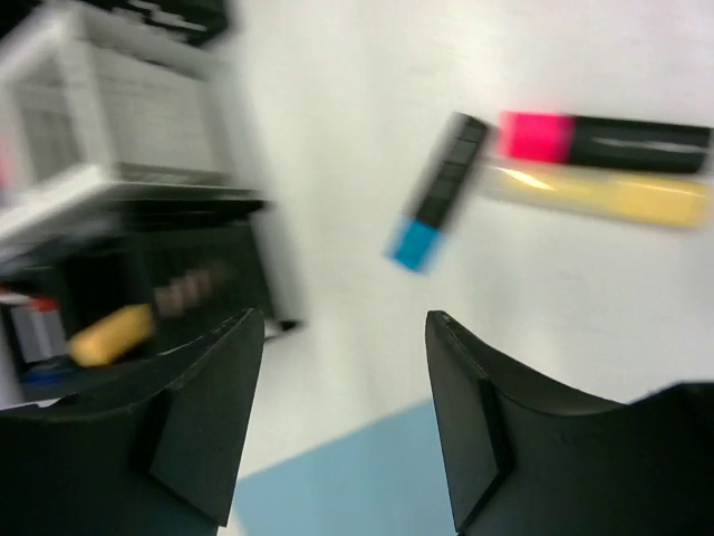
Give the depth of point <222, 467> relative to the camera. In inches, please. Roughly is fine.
approx. 4 inches
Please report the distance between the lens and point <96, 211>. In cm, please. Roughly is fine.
approx. 28 centimeters
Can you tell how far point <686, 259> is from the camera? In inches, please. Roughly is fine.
approx. 9 inches
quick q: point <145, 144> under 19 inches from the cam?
yep
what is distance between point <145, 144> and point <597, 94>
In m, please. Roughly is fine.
approx. 0.27 meters
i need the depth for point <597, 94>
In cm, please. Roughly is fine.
approx. 25 centimeters
